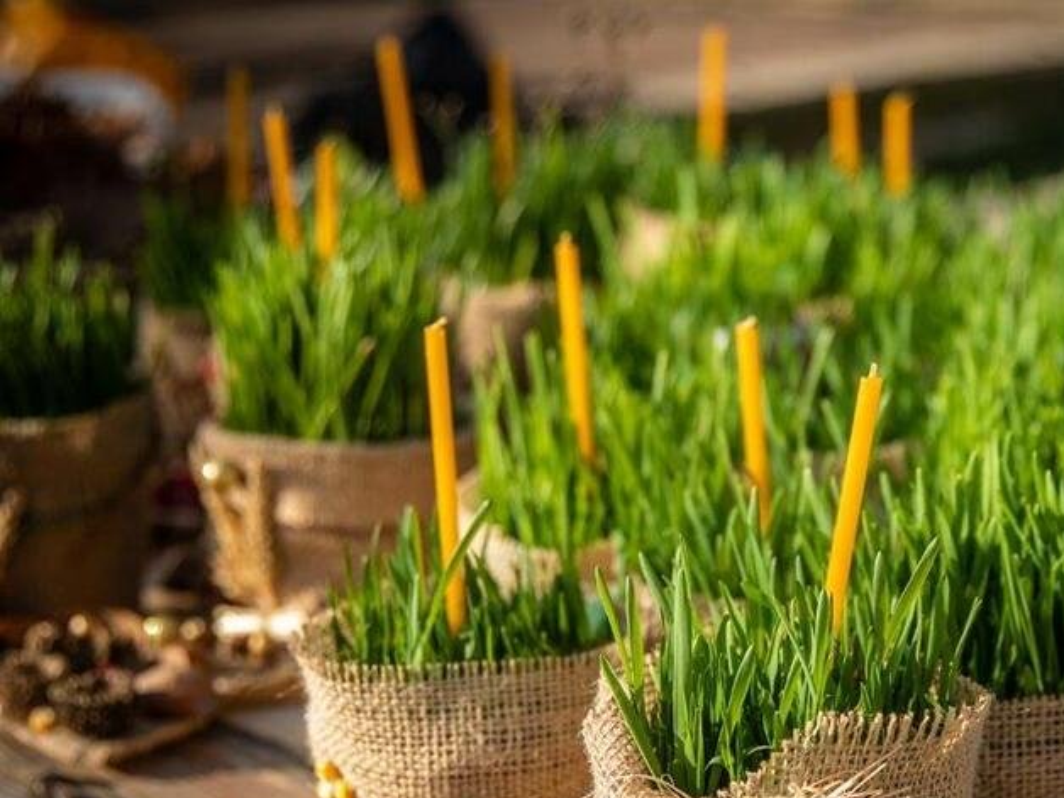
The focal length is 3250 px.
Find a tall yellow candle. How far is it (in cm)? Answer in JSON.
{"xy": [444, 465], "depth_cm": 97.1}
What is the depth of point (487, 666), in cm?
96.0
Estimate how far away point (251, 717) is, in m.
1.173
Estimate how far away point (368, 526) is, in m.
1.204
